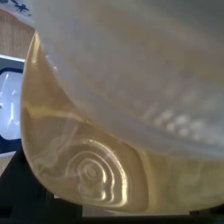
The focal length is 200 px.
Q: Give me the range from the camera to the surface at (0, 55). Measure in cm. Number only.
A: 17.2
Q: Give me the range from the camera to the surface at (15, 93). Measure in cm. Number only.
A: 18.6
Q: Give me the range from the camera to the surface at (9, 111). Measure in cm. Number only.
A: 18.0
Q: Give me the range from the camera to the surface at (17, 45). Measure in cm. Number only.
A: 25.9
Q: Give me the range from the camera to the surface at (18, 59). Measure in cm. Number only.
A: 18.8
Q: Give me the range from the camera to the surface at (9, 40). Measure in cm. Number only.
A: 24.6
